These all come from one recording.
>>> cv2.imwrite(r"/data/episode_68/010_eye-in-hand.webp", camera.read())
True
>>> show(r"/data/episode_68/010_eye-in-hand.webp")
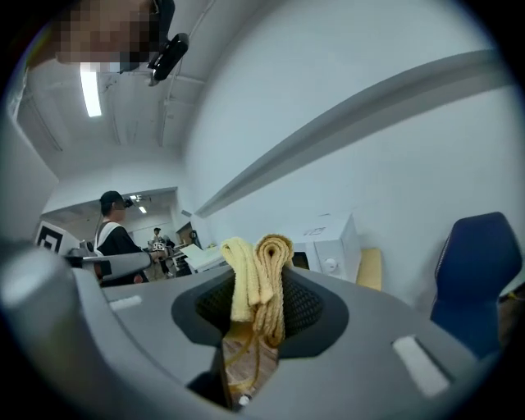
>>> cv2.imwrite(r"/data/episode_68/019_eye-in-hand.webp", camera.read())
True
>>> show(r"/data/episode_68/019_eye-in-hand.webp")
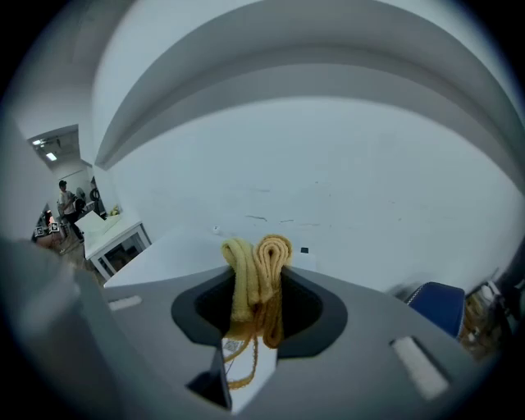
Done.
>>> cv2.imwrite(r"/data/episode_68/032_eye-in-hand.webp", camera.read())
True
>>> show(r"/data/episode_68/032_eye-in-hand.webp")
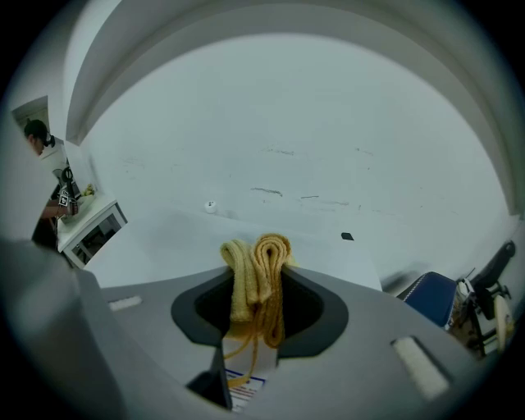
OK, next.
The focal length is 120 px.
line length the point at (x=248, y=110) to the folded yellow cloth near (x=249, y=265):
270 mm
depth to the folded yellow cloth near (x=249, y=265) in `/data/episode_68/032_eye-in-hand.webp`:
89 mm
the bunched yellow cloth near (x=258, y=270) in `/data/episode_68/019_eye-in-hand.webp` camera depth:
88 mm
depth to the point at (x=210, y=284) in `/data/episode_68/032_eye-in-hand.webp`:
67 mm
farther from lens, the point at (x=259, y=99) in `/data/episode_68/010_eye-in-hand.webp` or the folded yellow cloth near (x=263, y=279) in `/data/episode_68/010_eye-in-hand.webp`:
the point at (x=259, y=99) in `/data/episode_68/010_eye-in-hand.webp`
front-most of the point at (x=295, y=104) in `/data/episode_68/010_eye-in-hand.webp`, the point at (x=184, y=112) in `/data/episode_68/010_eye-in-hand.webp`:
the point at (x=295, y=104) in `/data/episode_68/010_eye-in-hand.webp`
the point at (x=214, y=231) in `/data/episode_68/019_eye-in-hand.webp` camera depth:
405 mm
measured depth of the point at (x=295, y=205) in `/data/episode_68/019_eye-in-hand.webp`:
347 mm
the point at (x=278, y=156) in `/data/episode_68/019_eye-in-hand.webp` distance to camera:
308 mm
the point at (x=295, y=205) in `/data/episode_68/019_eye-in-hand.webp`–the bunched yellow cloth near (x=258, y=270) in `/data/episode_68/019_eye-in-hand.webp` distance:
282 mm
